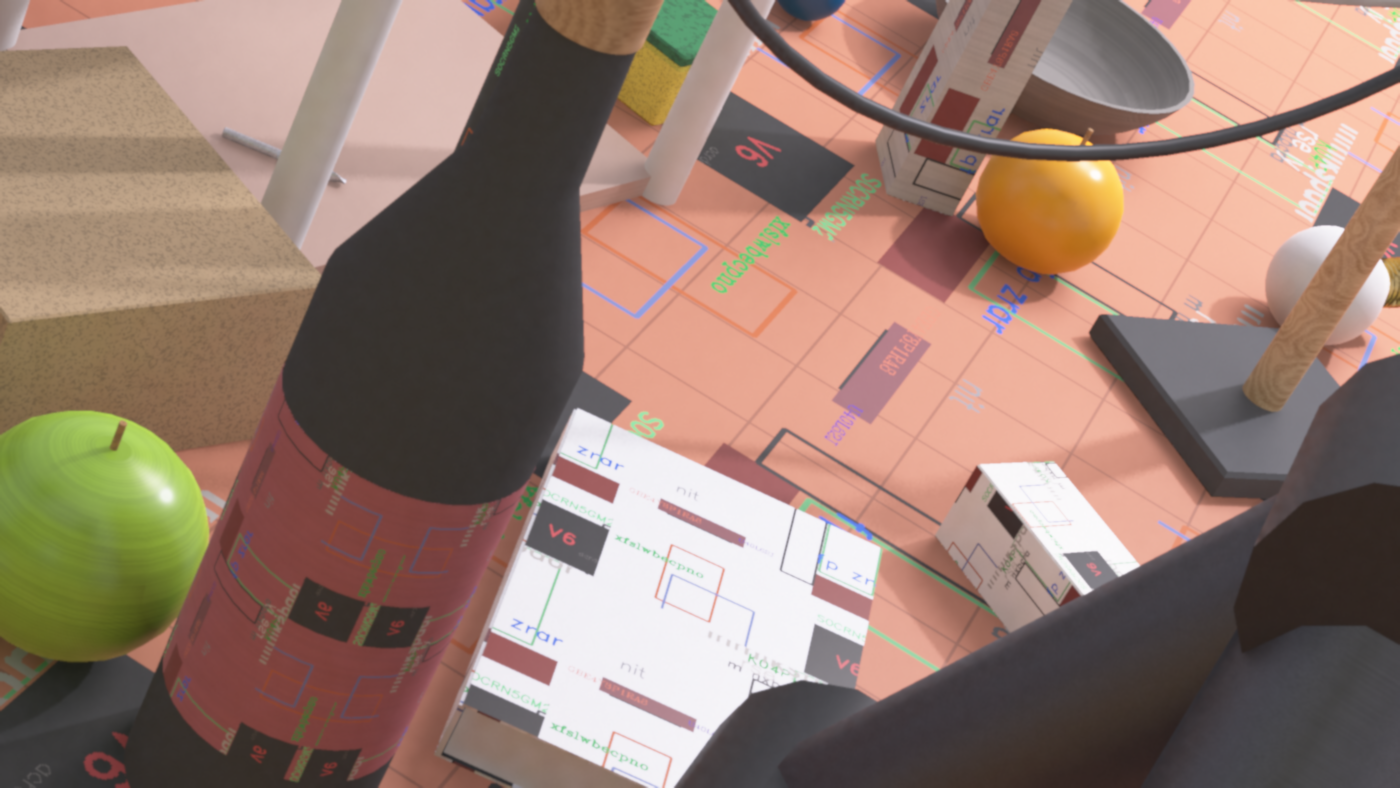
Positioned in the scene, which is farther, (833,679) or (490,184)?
(833,679)

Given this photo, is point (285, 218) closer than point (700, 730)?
No

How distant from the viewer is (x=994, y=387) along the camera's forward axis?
50.11 inches

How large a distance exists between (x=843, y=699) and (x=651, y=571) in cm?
20.4

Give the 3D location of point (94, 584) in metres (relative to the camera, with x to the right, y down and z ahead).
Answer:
(-0.179, 0.056, 0.858)

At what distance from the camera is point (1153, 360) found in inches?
51.99

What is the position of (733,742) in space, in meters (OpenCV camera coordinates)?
(0.009, 0.098, 0.815)

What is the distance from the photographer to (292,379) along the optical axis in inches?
31.17

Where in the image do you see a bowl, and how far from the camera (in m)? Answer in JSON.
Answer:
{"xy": [1105, 70], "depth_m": 1.563}

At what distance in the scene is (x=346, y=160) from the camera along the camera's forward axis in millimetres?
1180

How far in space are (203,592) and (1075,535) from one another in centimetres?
41.1

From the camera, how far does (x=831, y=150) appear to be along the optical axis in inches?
54.64

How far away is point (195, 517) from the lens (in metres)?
0.88

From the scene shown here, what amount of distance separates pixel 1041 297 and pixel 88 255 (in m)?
0.54

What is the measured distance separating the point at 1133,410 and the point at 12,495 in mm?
601

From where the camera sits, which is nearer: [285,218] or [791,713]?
[791,713]

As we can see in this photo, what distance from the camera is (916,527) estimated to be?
1159 millimetres

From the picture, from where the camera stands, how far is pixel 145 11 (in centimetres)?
120.8
